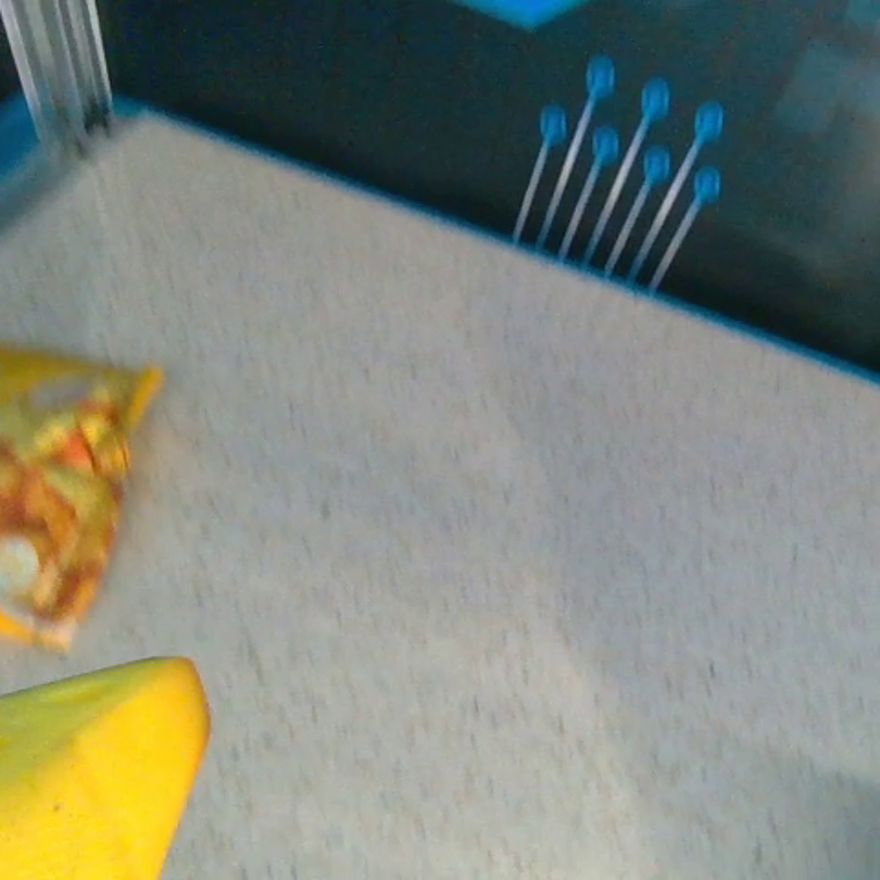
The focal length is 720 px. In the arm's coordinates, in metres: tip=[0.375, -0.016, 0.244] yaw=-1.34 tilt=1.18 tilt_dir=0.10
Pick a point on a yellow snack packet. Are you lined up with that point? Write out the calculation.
Yellow snack packet: pixel (43, 484)
Where the gripper would land, going straight down: below the image
Offset right in the image: about -0.157 m
Offset up in the image: about 0.136 m
Image right, in the arm's axes = (cos(yaw), sin(yaw)) = (cos(-1.34), sin(-1.34)) = (0.229, -0.973)
Image up, in the arm's axes = (-sin(yaw), cos(yaw)) = (0.973, 0.229)
Move = offset right * image right + offset up * image up = -0.157 * (0.229, -0.973) + 0.136 * (0.973, 0.229) = (0.096, 0.184) m
New position = tip + move = (0.375, -0.016) + (0.096, 0.184) = (0.471, 0.168) m
Length of the move = sqrt(0.096^2 + 0.184^2) = 0.208 m
Lined up (within 0.02 m)? 0.208 >= 0.02, so no
